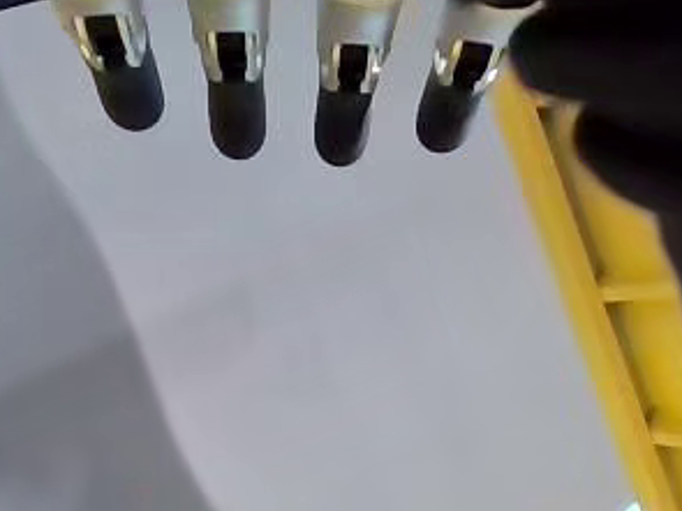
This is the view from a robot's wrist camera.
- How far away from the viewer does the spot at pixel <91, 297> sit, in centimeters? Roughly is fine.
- Depth: 69 cm.
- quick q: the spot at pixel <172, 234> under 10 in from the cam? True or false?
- false
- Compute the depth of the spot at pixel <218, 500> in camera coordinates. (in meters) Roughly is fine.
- It's roughly 0.73 m from the lens.
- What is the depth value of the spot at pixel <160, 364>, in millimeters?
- 717 mm or so.
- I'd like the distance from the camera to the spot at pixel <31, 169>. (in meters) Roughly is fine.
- Roughly 0.68 m from the viewpoint.
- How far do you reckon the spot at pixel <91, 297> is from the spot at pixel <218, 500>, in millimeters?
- Around 249 mm.
